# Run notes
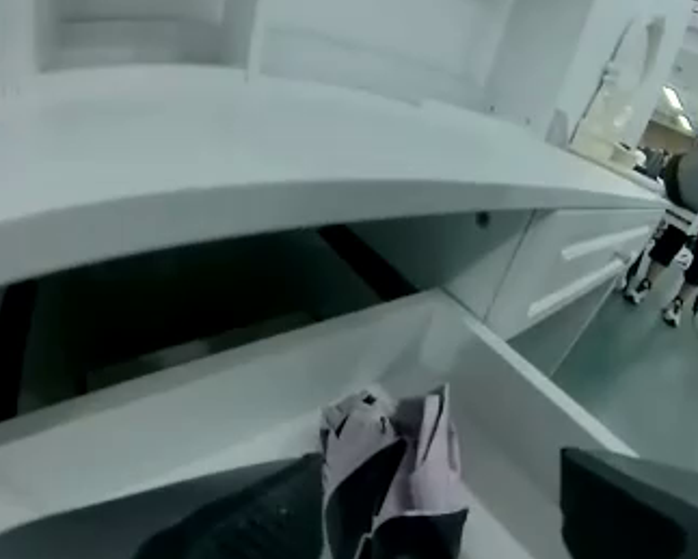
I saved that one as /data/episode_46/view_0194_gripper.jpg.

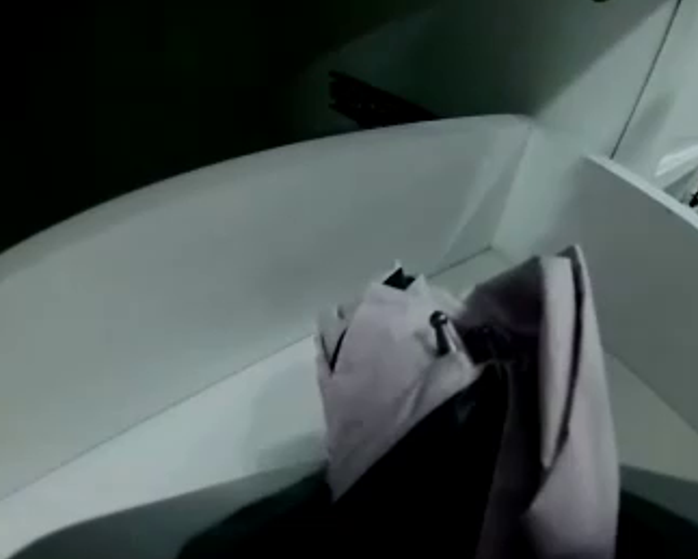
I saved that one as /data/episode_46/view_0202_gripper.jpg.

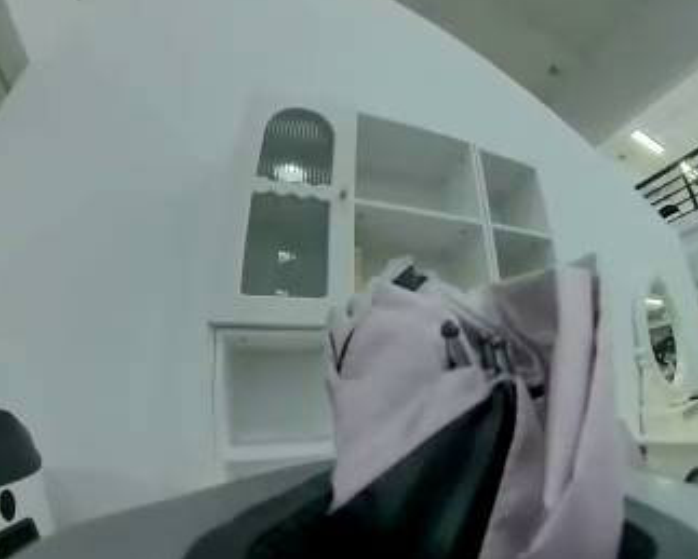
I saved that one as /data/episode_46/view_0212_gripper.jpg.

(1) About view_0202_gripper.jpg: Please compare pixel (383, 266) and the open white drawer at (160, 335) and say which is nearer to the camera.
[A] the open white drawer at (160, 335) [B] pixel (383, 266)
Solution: [A]
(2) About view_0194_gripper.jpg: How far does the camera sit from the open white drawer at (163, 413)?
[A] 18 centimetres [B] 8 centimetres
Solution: [A]
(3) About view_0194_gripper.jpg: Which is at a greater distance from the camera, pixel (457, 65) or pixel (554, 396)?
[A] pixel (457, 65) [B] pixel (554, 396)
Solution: [A]
